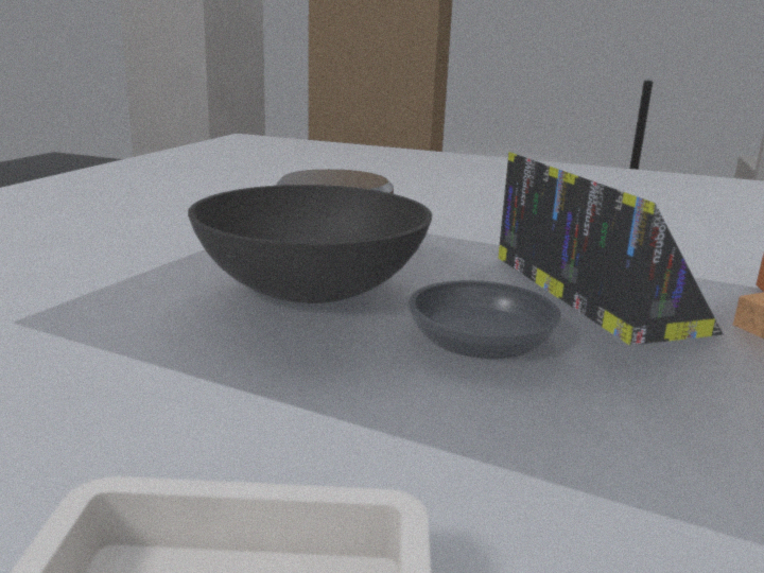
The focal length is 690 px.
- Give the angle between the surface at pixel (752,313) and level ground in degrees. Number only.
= 90
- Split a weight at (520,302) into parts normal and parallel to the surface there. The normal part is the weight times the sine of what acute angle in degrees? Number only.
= 27
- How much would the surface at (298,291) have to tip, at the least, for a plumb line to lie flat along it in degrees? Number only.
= 46
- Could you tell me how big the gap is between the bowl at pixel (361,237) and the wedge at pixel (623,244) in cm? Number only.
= 6.4
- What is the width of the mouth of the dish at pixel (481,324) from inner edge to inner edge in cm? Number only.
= 6.6
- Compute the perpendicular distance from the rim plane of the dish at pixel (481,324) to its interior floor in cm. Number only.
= 1.2
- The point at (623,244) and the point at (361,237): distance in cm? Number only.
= 16.0
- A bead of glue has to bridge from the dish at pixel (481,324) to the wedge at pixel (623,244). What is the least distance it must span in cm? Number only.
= 2.9
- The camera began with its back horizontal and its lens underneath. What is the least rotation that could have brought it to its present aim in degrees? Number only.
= 70
